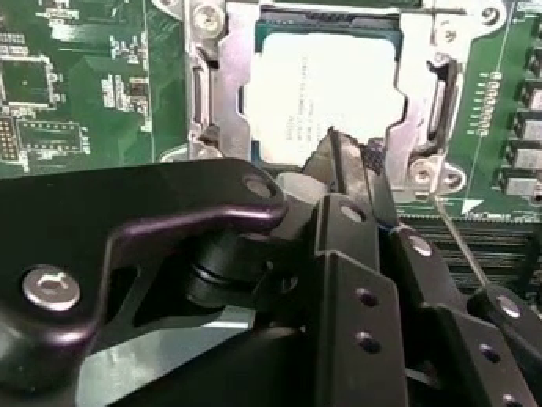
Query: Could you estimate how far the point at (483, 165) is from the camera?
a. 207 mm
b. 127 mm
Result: a.
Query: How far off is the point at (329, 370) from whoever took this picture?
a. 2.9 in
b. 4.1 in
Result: a.
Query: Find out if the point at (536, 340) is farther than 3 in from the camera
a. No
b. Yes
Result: b.
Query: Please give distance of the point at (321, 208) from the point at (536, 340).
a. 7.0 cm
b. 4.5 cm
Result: b.
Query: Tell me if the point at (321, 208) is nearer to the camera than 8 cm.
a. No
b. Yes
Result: a.
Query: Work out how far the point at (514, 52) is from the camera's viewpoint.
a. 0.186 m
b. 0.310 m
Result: a.
